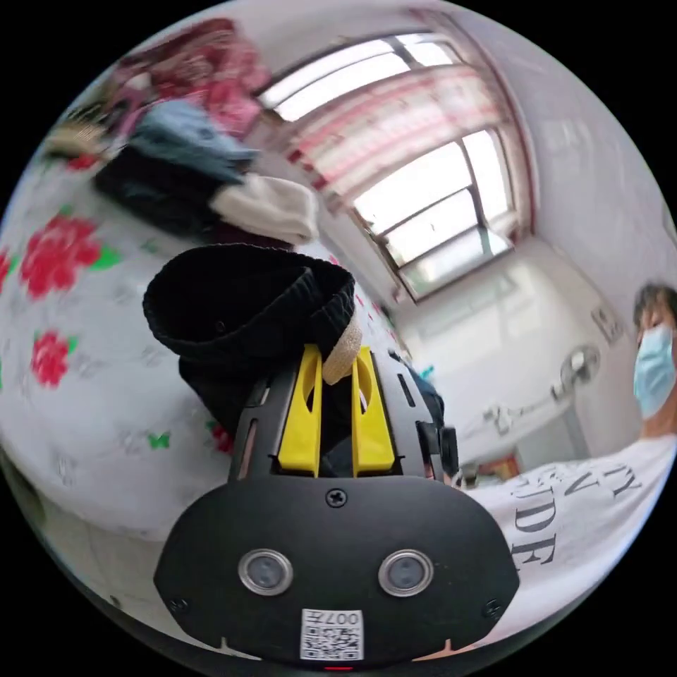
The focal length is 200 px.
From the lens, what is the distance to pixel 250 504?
0.042 metres

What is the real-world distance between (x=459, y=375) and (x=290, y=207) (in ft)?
7.020

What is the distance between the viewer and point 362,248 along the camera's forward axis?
1.991 m

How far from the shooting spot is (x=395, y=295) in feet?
8.415

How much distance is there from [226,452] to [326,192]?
192.6cm

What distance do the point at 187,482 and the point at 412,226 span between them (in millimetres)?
2785

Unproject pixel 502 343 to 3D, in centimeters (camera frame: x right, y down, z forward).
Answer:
(173.6, -0.4, 170.1)

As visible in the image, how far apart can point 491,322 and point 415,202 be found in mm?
1637

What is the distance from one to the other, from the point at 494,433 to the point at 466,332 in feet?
3.792

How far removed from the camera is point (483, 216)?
1916 millimetres

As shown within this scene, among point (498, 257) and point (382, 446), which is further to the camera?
point (498, 257)

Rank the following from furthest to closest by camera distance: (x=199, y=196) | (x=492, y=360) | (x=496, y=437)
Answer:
(x=492, y=360) > (x=496, y=437) > (x=199, y=196)

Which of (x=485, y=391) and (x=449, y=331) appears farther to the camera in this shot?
(x=449, y=331)

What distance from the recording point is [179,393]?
0.238m

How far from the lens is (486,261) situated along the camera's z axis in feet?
6.719

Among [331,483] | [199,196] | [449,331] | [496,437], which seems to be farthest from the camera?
[449,331]

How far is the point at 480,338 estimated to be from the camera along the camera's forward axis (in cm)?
189.1

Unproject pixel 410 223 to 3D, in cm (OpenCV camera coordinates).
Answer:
(86.0, -147.8, 209.7)

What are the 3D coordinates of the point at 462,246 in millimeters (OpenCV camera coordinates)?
(1682, -1335, 2240)

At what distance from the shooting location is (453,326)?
217.2 cm

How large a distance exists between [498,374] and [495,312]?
0.753 meters

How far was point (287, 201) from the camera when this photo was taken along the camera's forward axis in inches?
18.04

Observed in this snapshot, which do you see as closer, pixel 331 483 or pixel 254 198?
pixel 331 483
